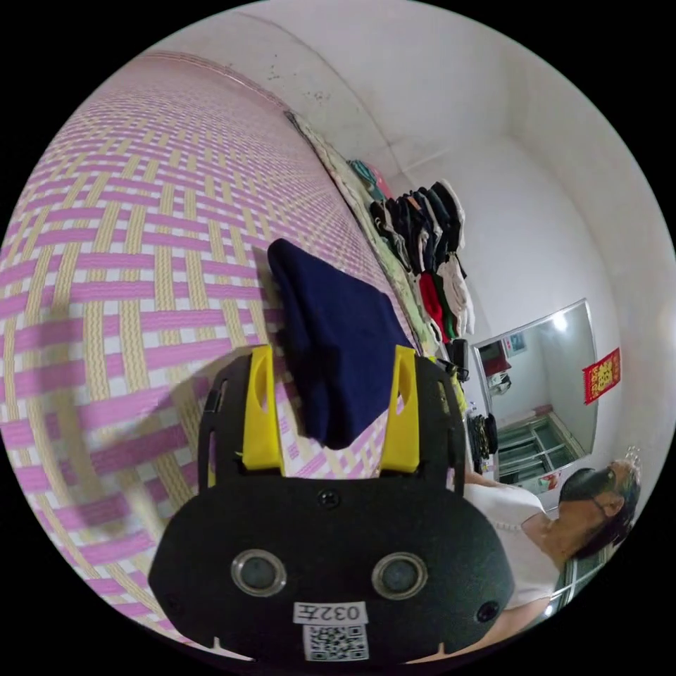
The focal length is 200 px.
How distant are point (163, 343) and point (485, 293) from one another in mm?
2460

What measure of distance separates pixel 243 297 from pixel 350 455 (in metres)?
0.23

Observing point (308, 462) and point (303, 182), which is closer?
point (308, 462)

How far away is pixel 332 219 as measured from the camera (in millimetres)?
566

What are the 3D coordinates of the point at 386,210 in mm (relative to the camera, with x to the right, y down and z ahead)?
(243, -723, 912)

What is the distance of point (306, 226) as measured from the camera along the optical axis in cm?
39.0

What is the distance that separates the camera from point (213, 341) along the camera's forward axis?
0.488 feet

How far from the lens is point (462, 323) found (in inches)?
36.11

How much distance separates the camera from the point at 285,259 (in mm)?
214

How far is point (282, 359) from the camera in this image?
0.672ft

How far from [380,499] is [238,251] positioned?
0.26 meters

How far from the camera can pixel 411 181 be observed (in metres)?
1.88

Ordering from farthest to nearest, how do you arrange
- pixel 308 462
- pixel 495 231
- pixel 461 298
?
pixel 495 231, pixel 461 298, pixel 308 462

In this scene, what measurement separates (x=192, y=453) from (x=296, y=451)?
0.319ft

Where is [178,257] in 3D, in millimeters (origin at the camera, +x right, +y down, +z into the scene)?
(-152, -82, 137)

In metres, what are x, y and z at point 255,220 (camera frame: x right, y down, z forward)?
(-0.129, -0.187, 0.249)

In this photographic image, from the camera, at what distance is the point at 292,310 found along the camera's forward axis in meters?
0.20

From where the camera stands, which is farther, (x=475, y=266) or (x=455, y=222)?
(x=475, y=266)

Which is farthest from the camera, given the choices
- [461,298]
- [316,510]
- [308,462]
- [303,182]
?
[461,298]

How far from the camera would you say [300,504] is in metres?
0.04

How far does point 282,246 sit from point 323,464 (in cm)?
25.4

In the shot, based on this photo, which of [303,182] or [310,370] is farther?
[303,182]

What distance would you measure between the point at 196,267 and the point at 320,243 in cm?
31.0
